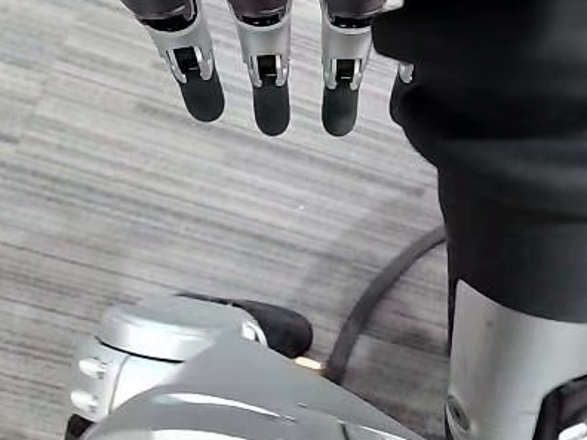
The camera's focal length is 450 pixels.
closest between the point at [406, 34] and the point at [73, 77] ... The point at [406, 34]
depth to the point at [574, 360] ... 6.7 centimetres
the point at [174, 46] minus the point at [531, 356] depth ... 8.7 centimetres
